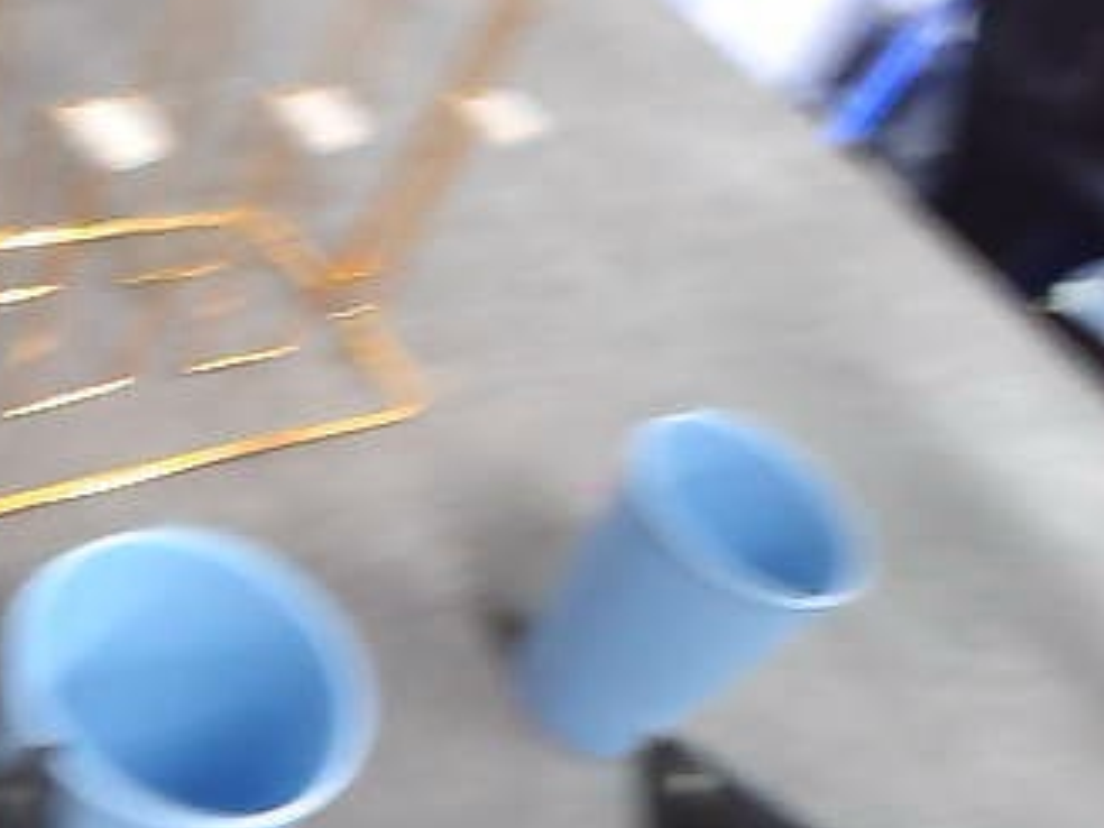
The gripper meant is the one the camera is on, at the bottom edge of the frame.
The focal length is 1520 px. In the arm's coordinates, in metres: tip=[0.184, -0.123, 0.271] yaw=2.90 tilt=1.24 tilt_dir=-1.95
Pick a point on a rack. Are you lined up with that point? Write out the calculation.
Rack: pixel (163, 462)
Where the gripper would land if it went straight down: below the image
Error right in the image ≈ 0.031 m
Error up in the image ≈ 0.335 m
Image right, in the arm's axes = (cos(yaw), sin(yaw)) = (cos(2.90), sin(2.90)) = (-0.971, 0.239)
Image up, in the arm's axes = (-sin(yaw), cos(yaw)) = (-0.239, -0.971)
Move = error right · image right + error up · image up = 0.031 · (-0.971, 0.239) + 0.335 · (-0.239, -0.971) = (-0.110, -0.318) m
Goal = tip + move = (0.184, -0.123) + (-0.110, -0.318) = (0.074, -0.441) m
Distance to move = √((-0.110)² + (-0.318)²) = 0.336 m
Lined up (within 0.02 m)? 0.336 ≥ 0.02, so no
